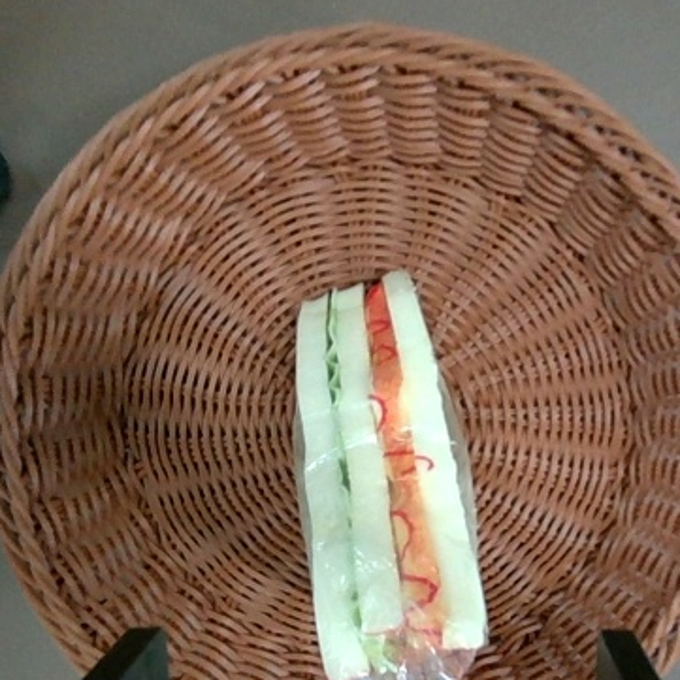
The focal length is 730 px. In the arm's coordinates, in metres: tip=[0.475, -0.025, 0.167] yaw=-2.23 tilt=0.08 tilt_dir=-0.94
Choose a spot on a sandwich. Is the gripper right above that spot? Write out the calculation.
Sandwich: pixel (385, 494)
Going straight down, the gripper lands at: (396, 570)
Error right in the image ≈ -0.003 m
Error up in the image ≈ 0.019 m
Image right, in the arm's axes = (cos(yaw), sin(yaw)) = (cos(-2.23), sin(-2.23)) = (-0.612, -0.790)
Image up, in the arm's axes = (-sin(yaw), cos(yaw)) = (0.790, -0.612)
Move = error right × image right + error up × image up = -0.003 × (-0.612, -0.790) + 0.019 × (0.790, -0.612) = (0.017, -0.009) m
Goal = tip + move = (0.475, -0.025) + (0.017, -0.009) = (0.492, -0.034) m
Length of the move = √(0.017² + (-0.009)²) = 0.019 m
Lined up (within 0.02 m)? 0.019 < 0.02, so yes
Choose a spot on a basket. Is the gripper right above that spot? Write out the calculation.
Basket: pixel (117, 287)
Going straight down, the gripper lands at: (396, 570)
Error right in the image ≈ -0.112 m
Error up in the image ≈ 0.090 m
Image right, in the arm's axes = (cos(yaw), sin(yaw)) = (cos(-2.23), sin(-2.23)) = (-0.612, -0.790)
Image up, in the arm's axes = (-sin(yaw), cos(yaw)) = (0.790, -0.612)
Move = error right × image right + error up × image up = -0.112 × (-0.612, -0.790) + 0.090 × (0.790, -0.612) = (0.140, 0.033) m
Goal = tip + move = (0.475, -0.025) + (0.140, 0.033) = (0.615, 0.008) m
Length of the move = √(0.140² + 0.033²) = 0.144 m
Lined up (within 0.02 m)? 0.144 ≥ 0.02, so no
